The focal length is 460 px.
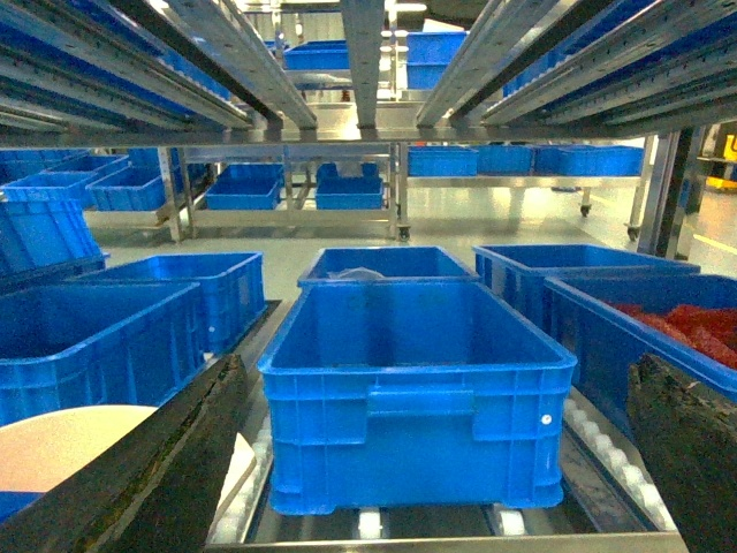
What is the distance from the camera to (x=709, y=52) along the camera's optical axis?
59.9 cm

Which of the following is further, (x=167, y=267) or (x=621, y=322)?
(x=167, y=267)

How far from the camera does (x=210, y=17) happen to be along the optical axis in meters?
0.42

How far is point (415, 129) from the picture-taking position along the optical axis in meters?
1.20

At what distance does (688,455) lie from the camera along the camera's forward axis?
0.08 meters

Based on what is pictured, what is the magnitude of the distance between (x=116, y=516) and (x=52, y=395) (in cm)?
53.8

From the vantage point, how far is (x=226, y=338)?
98.3cm

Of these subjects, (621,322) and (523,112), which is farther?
(523,112)

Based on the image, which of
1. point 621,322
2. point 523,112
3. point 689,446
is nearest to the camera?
point 689,446

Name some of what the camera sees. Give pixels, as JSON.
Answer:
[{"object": "blue crate", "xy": [415, 381]}]

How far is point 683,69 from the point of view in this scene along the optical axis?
0.65 meters

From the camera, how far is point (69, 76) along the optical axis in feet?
2.28

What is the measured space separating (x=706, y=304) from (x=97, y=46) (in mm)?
1067

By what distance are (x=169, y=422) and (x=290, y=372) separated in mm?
368

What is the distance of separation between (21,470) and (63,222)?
1010mm

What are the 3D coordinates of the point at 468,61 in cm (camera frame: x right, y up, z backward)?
(11.5, 28.1, -57.4)

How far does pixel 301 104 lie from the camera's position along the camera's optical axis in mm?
934

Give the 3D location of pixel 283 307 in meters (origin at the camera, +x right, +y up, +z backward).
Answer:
(-0.255, -0.058, -1.276)
